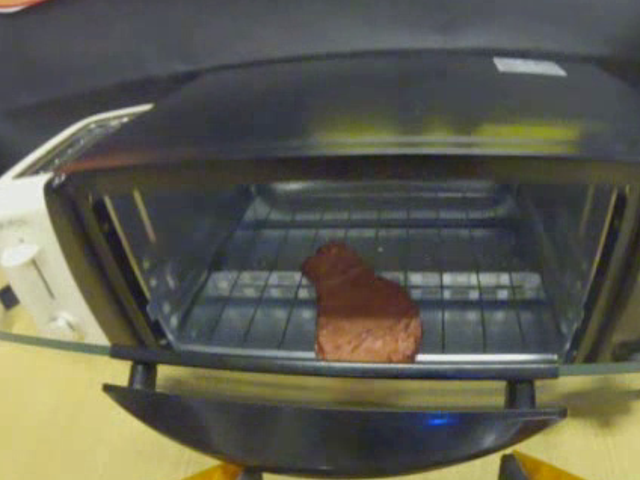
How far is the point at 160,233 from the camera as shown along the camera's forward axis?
29.1cm

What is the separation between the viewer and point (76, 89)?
537 mm

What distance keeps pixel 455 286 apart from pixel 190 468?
0.741 feet

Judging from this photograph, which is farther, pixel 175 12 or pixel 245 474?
pixel 175 12

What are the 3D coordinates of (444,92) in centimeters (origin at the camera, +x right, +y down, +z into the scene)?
(6.7, -9.6, 25.4)

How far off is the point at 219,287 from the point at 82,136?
0.818ft

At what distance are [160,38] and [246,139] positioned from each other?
40.3 cm

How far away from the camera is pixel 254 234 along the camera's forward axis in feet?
1.337

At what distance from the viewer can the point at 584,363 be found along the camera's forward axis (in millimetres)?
229

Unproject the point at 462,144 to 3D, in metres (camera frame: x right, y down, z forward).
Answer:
(0.055, -0.044, 0.182)

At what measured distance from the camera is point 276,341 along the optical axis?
28.8 centimetres

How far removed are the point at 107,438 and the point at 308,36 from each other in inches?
18.86

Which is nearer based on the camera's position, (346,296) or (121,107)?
(346,296)

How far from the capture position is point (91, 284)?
0.251m

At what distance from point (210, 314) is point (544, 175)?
9.09 inches

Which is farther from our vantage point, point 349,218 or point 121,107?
point 121,107

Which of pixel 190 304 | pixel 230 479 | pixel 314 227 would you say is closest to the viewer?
pixel 230 479

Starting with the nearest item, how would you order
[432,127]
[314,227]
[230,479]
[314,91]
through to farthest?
[230,479]
[432,127]
[314,91]
[314,227]

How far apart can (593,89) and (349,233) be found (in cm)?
22.9

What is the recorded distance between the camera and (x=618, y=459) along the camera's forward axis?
22.6 cm

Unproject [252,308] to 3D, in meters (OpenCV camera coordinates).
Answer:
(-0.045, 0.052, 0.320)

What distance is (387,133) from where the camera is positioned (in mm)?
199

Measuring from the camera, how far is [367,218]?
42.4 centimetres
